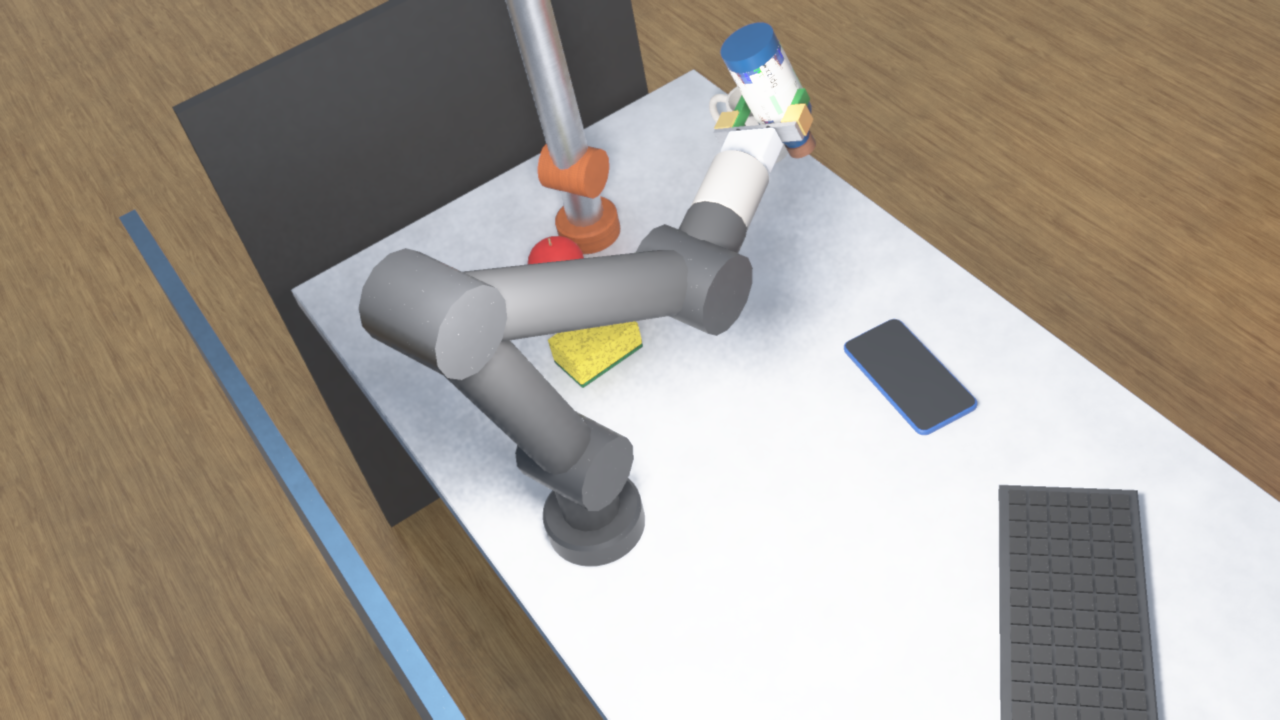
the bottle at (x=765, y=78) vs the sponge at (x=594, y=350) nearer camera	the bottle
more distant of the surface at (x=1014, y=641) / the phone at (x=910, y=377)	the phone at (x=910, y=377)
camera distance the surface at (x=1068, y=46) minus the surface at (x=585, y=229)	4 feet
